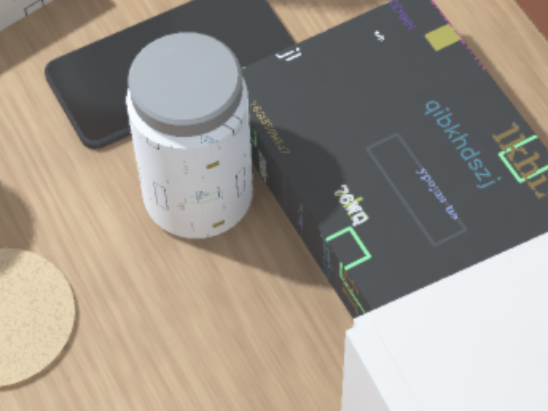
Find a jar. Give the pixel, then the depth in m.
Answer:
[191, 134], 0.772 m

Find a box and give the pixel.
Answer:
(399, 153)

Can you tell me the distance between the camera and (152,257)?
2.825 ft

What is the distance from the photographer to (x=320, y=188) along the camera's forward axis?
832 millimetres

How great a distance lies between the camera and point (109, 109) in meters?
0.90

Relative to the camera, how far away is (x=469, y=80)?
867 mm

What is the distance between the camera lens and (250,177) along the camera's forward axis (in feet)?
2.80
